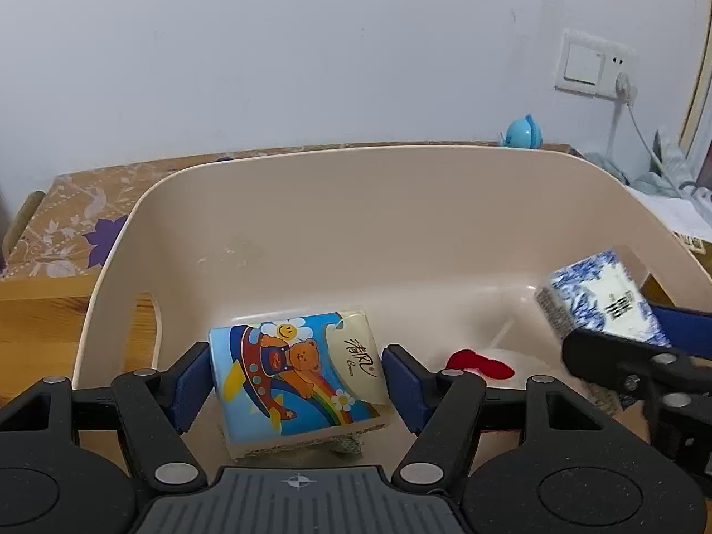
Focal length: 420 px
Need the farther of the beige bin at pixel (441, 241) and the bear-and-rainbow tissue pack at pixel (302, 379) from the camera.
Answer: I think the beige bin.
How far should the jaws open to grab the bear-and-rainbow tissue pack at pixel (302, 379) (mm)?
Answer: Around 58 mm, I'd say.
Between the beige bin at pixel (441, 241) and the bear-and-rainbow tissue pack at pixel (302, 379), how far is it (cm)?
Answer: They're about 17.8 cm apart.
